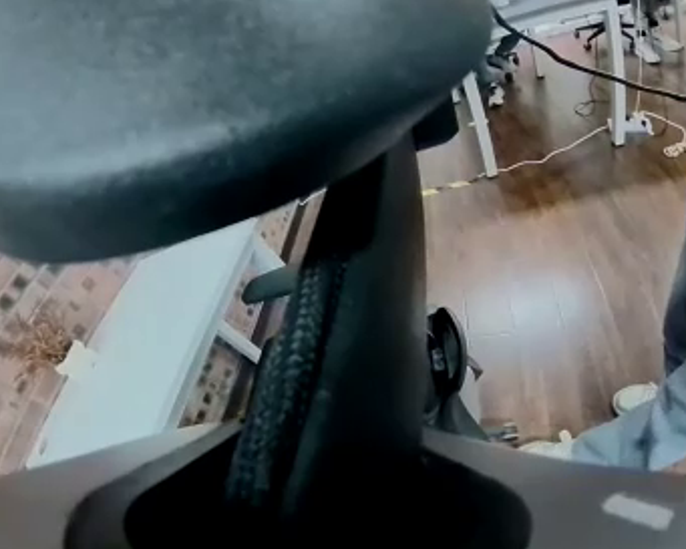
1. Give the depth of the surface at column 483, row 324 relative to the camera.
111.4 cm
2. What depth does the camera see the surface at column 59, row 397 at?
66.5 cm
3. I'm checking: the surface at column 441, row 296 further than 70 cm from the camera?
yes
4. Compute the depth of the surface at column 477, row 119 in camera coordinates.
135.6 cm
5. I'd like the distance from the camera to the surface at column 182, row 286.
74.8 cm
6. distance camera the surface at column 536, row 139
158.9 cm
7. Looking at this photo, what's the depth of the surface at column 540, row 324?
101.2 cm
